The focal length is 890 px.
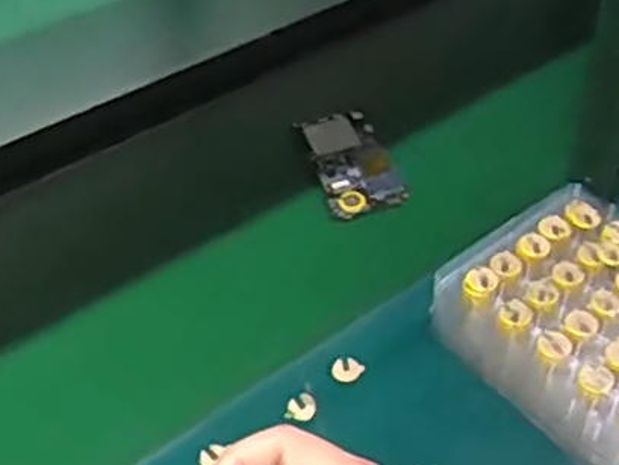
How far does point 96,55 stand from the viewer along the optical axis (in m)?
1.007

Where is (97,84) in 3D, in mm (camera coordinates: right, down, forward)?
(-235, -166, 1015)

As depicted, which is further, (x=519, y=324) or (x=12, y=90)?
(x=12, y=90)

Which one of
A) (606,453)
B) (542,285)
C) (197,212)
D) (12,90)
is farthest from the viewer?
(12,90)

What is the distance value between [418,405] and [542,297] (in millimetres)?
105

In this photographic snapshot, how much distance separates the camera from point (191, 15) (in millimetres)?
1087

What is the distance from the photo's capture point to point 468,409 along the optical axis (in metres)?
0.566

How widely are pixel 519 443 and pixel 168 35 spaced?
68.8 centimetres

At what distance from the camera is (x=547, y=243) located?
1.921 feet

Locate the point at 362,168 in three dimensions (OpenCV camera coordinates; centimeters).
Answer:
(4.5, -5.4, 75.4)

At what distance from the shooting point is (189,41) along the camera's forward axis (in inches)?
42.48

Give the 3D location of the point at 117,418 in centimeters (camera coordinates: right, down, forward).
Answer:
(-12.5, 12.1, 60.6)

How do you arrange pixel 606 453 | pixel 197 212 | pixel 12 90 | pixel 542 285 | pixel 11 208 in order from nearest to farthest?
pixel 606 453, pixel 542 285, pixel 11 208, pixel 197 212, pixel 12 90

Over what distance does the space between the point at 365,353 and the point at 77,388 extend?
0.619 feet

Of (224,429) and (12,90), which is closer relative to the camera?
(224,429)

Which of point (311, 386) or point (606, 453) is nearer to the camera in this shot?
point (606, 453)

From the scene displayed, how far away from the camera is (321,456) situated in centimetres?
42.6

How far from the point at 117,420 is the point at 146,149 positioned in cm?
31.8

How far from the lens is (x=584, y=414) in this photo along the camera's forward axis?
0.504 m

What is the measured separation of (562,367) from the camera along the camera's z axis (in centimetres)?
51.9

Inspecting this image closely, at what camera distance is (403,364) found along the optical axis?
0.598m

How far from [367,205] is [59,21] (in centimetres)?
45.7

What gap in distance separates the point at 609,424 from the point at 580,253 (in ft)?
0.420
